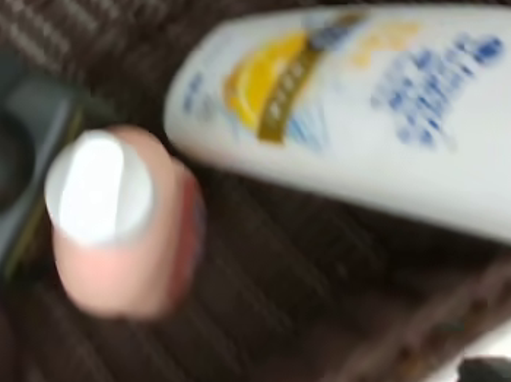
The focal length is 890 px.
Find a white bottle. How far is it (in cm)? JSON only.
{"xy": [447, 115], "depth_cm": 22.0}
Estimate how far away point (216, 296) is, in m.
0.34
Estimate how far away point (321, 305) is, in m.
0.33
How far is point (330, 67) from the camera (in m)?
0.25
